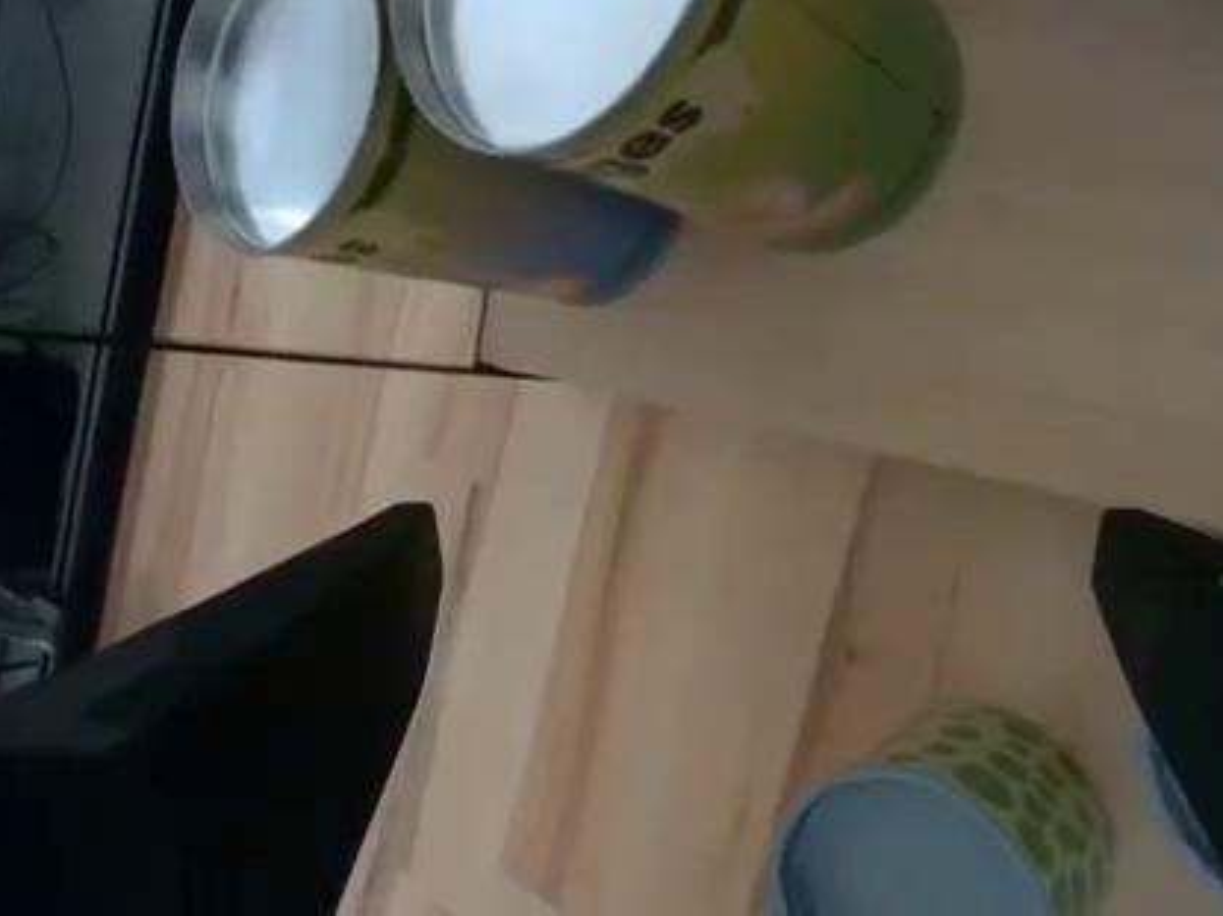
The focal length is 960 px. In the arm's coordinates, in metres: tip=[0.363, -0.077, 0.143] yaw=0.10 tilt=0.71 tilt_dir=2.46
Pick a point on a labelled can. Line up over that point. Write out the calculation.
Labelled can: pixel (322, 175)
Going straight down, the gripper lands at: (1060, 538)
Gap right in the picture: about -0.095 m
Gap up in the picture: about 0.066 m
Picture right, in the arm's axes = (cos(yaw), sin(yaw)) = (cos(0.10), sin(0.10)) = (0.995, 0.100)
Picture up, in the arm's axes = (-sin(yaw), cos(yaw)) = (-0.100, 0.995)
Move = gap right * picture right + gap up * picture up = -0.095 * (0.995, 0.100) + 0.066 * (-0.100, 0.995) = (-0.101, 0.056) m
Target = tip + move = (0.363, -0.077) + (-0.101, 0.056) = (0.262, -0.021) m
Distance to move = sqrt((-0.101)^2 + 0.056^2) = 0.115 m
Lined up before the move (within 0.02 m)? 0.115 >= 0.02, so no
